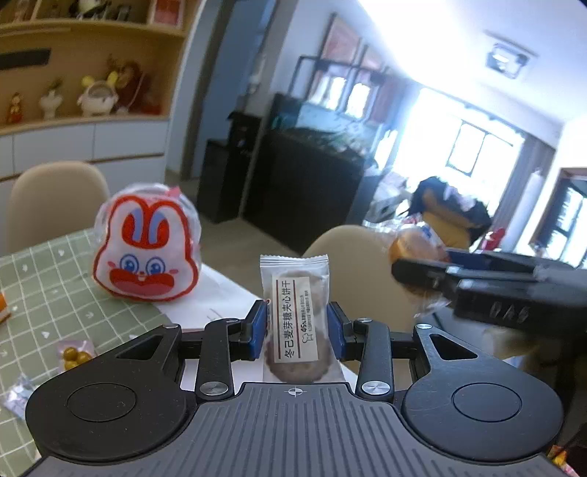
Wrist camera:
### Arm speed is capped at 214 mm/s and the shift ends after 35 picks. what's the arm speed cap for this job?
214 mm/s

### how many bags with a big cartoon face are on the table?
There is one.

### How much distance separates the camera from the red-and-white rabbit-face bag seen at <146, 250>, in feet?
1.4 feet

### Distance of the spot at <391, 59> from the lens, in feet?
10.8 feet

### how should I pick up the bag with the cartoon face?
Grip it gently so you don't crush what's inside or burst the bag.

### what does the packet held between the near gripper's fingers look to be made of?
clear, shiny plastic film

